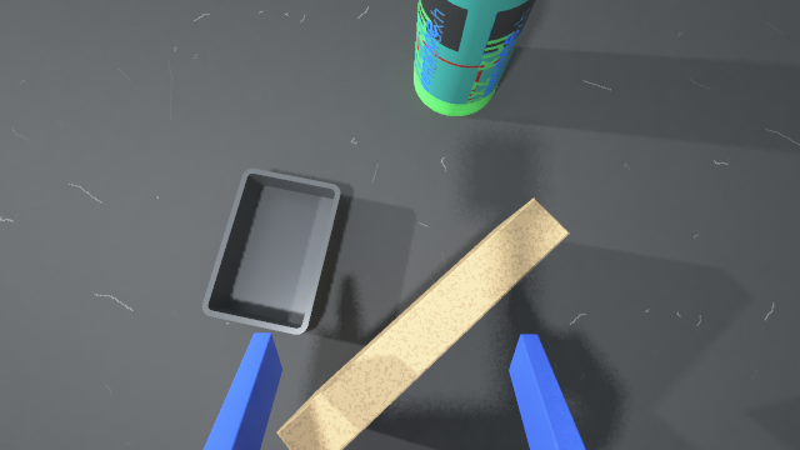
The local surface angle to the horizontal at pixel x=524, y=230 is 0 deg.
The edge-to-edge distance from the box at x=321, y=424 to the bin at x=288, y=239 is 2.7 cm.
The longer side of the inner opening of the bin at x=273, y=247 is 7.7 cm.
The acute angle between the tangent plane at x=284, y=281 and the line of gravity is 90 deg.
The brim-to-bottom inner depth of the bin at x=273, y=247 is 2.2 cm.
